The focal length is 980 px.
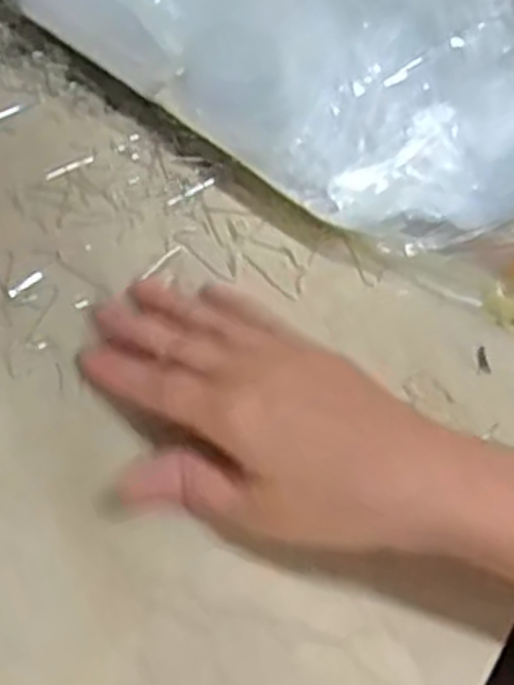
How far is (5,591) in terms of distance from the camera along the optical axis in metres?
0.362

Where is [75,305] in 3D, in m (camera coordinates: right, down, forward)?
(-0.080, -0.016, 0.434)

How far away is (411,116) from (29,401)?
0.712 feet

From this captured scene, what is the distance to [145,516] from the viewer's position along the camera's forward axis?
0.380 metres

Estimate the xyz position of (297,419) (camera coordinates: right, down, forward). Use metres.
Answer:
(0.015, 0.028, 0.366)

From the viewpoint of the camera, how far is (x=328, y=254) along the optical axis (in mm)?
466

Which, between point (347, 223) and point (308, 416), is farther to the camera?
point (347, 223)

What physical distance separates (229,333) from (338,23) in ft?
0.584

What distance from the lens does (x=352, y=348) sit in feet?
1.440

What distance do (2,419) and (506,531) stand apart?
19.9 centimetres

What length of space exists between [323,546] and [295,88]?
215 millimetres

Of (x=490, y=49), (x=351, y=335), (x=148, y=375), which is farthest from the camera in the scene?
(x=490, y=49)

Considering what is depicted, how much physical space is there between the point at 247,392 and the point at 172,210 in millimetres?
131

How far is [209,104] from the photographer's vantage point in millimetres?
469

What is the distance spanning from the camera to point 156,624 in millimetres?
361

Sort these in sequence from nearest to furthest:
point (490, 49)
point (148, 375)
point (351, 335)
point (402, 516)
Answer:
point (402, 516) → point (148, 375) → point (351, 335) → point (490, 49)

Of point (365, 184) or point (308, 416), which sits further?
point (365, 184)

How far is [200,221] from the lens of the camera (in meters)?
0.469

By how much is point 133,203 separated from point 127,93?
75 mm

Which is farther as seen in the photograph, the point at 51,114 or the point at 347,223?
the point at 51,114

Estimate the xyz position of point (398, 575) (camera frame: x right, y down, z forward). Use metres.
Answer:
(0.052, 0.086, 0.378)

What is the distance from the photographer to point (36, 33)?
1.728ft

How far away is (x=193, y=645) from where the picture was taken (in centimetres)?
35.9
